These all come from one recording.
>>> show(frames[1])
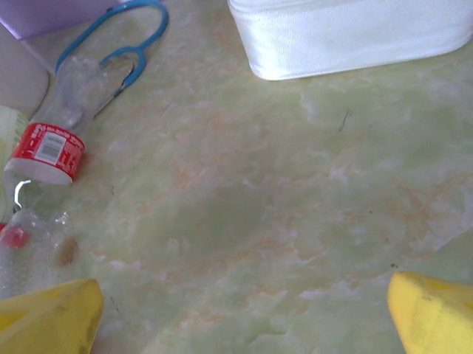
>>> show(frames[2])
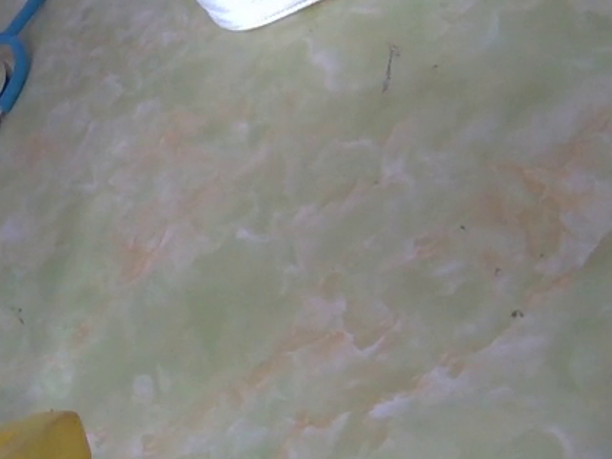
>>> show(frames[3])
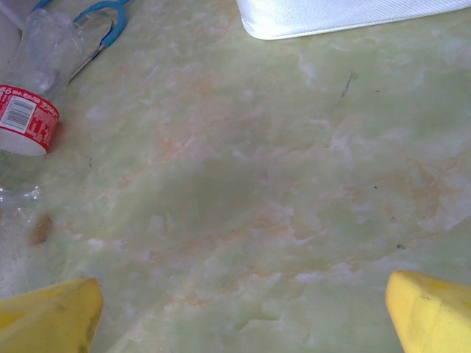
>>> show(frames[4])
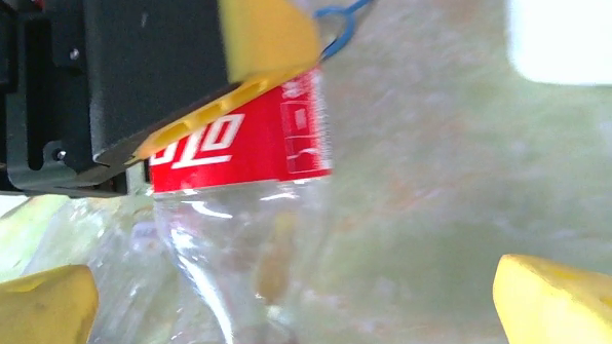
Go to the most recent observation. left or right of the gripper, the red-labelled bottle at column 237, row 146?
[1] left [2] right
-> [1]
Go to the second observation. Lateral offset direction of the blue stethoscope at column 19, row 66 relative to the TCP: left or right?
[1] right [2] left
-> [2]
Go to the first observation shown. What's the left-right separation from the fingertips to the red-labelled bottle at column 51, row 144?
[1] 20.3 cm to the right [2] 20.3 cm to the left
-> [2]
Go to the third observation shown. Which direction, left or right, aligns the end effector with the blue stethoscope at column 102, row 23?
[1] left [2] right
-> [1]
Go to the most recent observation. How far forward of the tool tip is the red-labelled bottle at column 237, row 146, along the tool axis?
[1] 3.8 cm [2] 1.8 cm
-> [1]
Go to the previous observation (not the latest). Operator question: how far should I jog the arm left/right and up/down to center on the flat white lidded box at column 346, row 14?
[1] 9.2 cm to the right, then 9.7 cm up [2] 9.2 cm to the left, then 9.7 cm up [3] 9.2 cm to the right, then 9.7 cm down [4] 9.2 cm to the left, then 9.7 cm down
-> [1]
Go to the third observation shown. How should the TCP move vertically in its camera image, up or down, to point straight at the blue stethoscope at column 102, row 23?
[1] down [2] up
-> [2]
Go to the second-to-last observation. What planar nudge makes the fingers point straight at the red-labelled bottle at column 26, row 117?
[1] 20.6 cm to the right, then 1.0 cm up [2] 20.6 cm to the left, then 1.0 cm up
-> [2]
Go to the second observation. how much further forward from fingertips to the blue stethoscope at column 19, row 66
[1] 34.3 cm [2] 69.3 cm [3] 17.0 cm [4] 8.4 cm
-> [1]
